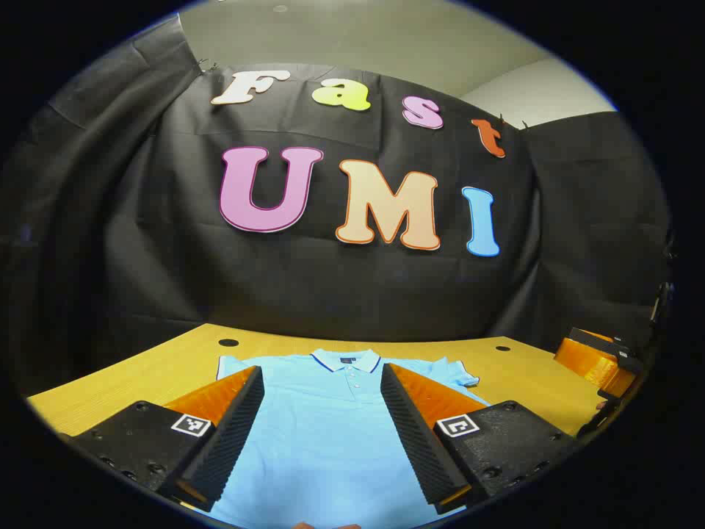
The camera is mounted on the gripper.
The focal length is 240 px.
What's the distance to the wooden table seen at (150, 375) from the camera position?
232 millimetres
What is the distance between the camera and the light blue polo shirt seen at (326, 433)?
210 millimetres
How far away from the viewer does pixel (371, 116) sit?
670 millimetres
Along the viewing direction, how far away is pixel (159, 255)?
544 millimetres
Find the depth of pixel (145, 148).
514 millimetres
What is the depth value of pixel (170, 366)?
287 millimetres
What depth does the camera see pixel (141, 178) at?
523 millimetres
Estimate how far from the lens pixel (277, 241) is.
626 millimetres
